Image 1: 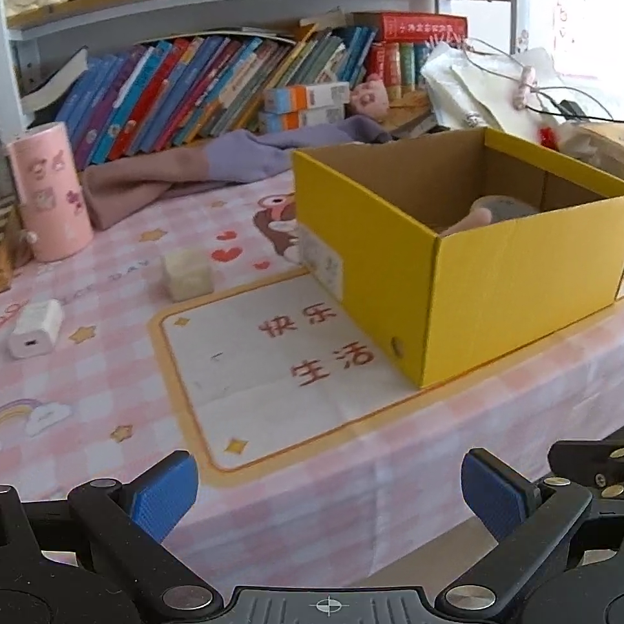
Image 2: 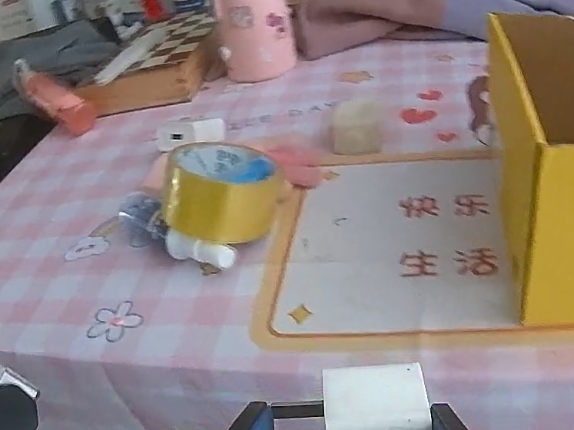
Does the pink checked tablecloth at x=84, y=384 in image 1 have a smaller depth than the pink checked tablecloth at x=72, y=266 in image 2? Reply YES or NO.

YES

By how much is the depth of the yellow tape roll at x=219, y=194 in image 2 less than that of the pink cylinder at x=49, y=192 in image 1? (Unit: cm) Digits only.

11.5

